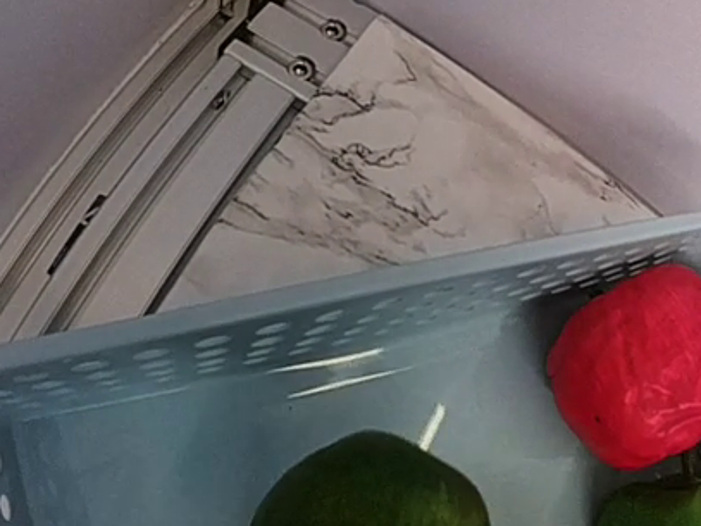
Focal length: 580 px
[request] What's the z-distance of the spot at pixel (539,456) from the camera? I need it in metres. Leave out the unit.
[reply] 0.217
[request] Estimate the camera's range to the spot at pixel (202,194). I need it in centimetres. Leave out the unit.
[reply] 23.2
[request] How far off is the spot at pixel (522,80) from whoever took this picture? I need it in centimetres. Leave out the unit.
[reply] 26.9
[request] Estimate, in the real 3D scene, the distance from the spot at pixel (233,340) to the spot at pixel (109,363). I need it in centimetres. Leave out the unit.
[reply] 3.1
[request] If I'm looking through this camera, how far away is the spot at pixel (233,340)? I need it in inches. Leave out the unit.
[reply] 5.5
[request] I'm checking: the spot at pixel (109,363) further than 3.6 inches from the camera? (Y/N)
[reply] Y
